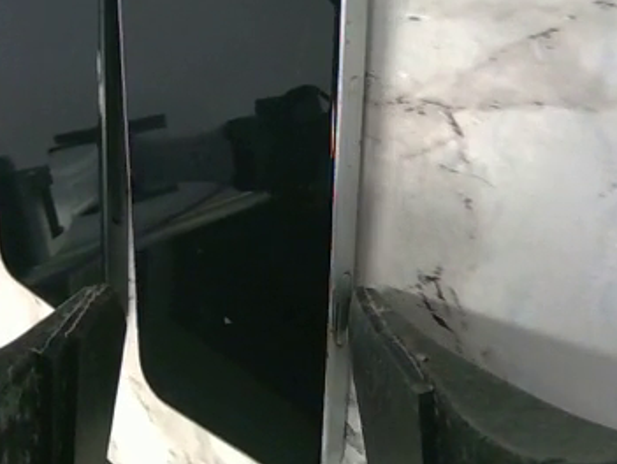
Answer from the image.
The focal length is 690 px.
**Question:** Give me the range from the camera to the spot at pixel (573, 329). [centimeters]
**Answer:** 12.6 cm.

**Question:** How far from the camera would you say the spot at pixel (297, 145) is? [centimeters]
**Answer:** 14.2 cm.

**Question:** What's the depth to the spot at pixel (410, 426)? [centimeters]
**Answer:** 8.7 cm.

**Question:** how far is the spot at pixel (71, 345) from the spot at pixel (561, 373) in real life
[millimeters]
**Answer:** 86 mm.

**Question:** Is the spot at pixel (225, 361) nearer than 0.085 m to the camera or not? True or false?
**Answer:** False.

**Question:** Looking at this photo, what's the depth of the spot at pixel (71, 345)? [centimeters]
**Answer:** 10.5 cm.

